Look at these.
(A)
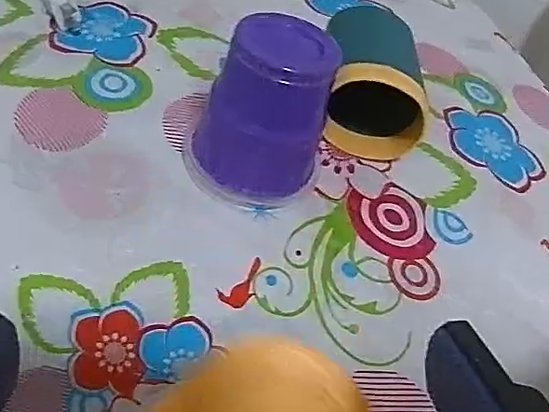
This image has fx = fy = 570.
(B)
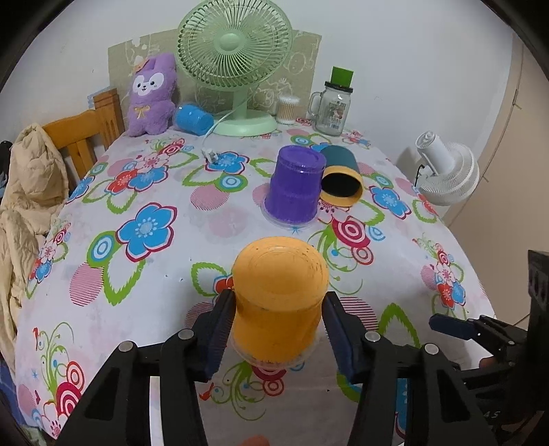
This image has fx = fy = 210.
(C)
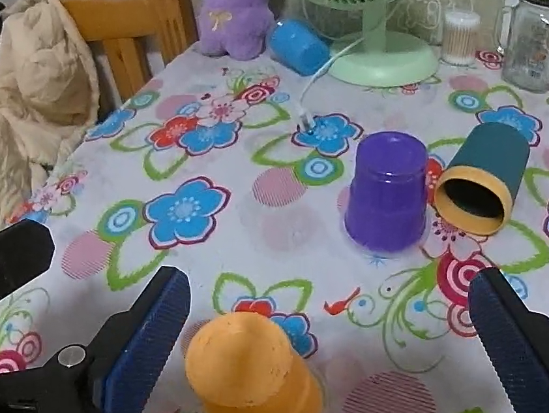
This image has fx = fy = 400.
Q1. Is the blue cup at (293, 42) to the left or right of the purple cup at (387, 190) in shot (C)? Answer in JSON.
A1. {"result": "left"}

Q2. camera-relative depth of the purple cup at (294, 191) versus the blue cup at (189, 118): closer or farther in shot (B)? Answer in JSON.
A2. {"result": "closer"}

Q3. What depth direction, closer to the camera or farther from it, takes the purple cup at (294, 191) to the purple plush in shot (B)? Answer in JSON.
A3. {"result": "farther"}

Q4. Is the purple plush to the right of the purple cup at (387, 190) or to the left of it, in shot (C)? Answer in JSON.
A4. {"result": "left"}

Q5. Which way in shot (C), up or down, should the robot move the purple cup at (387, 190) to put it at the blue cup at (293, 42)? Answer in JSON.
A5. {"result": "up"}

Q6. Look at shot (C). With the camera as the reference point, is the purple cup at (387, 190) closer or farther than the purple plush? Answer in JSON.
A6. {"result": "closer"}

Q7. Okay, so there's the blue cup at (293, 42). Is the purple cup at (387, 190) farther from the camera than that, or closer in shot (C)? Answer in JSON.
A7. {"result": "closer"}

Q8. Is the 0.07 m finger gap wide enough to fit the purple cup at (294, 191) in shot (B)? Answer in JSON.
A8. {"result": true}

